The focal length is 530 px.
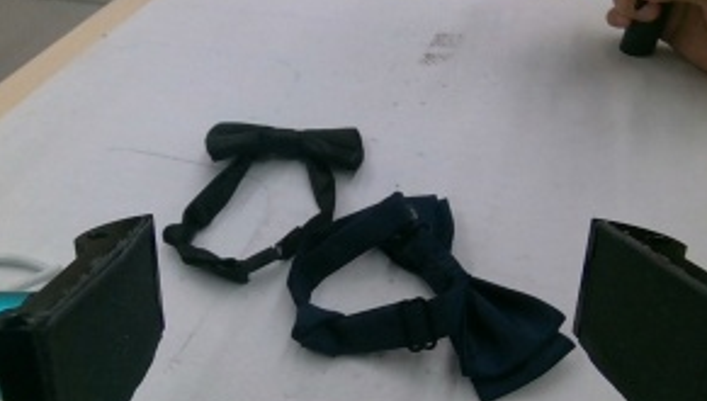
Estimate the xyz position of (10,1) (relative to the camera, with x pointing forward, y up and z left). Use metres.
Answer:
(2.044, 0.803, 1.380)

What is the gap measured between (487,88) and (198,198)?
21.7 centimetres

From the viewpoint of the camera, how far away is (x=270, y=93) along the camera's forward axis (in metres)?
0.39

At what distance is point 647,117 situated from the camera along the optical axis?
0.35 meters

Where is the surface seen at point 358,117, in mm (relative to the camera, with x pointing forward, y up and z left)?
(365, 56, -3)

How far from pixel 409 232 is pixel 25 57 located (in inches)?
76.10

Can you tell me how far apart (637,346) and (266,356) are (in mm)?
182

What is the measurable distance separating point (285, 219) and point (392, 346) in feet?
0.34

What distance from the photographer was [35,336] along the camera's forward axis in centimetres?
5.9

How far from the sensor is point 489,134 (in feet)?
1.14

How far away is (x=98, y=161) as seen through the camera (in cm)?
34.2

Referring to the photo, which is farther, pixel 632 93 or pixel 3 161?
pixel 632 93

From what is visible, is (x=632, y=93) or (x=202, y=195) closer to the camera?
(x=202, y=195)

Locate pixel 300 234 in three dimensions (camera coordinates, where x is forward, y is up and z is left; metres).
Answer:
(0.275, -0.018, 0.028)

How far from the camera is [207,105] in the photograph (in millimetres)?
382

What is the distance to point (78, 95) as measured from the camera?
1.301 feet

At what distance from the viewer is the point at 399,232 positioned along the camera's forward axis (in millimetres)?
265

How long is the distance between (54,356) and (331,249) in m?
0.20

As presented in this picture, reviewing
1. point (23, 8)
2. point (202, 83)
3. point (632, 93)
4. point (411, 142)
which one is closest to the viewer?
point (411, 142)

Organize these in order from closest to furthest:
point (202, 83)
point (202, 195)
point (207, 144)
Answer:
point (202, 195)
point (207, 144)
point (202, 83)

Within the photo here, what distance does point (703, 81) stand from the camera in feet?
1.24

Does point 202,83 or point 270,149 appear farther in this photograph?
point 202,83

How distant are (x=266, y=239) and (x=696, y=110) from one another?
289 millimetres
